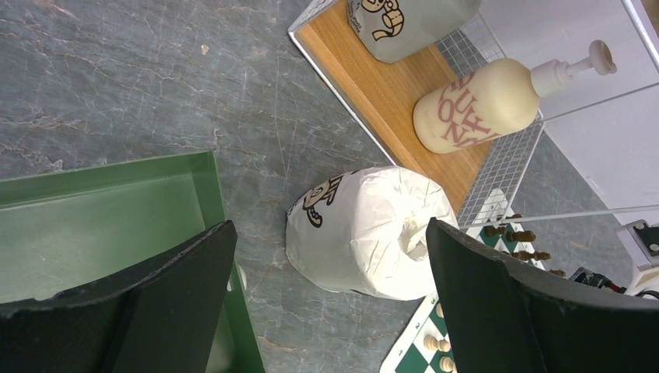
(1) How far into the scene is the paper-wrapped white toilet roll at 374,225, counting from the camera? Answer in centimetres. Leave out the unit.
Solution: 22.8
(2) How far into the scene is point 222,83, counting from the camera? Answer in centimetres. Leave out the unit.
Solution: 30.1
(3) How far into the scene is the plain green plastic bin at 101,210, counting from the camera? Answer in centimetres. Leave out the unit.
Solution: 23.4
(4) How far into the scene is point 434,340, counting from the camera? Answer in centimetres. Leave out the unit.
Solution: 37.7
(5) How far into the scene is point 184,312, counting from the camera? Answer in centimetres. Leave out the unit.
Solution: 9.8
